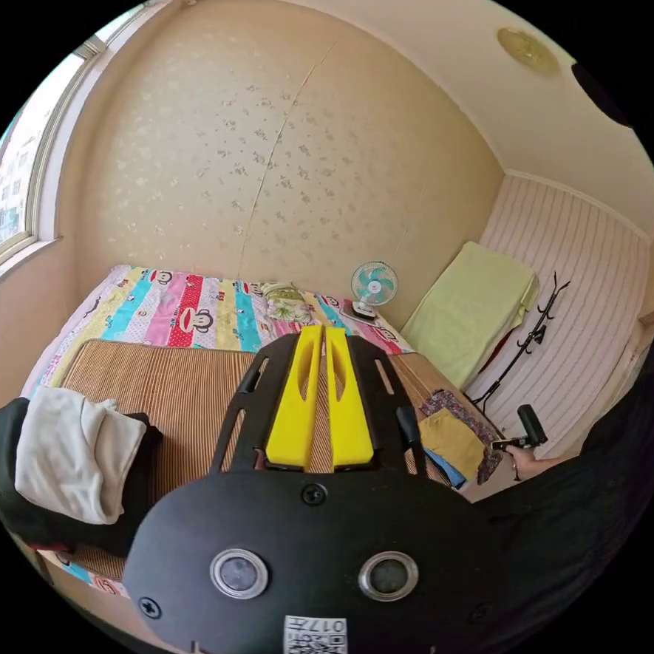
Depth estimate for the bamboo mat at [180, 392], please. (Unit: m) Its depth is about 0.61 meters.
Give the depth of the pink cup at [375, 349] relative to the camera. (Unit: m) This photo doesn't show any pink cup.
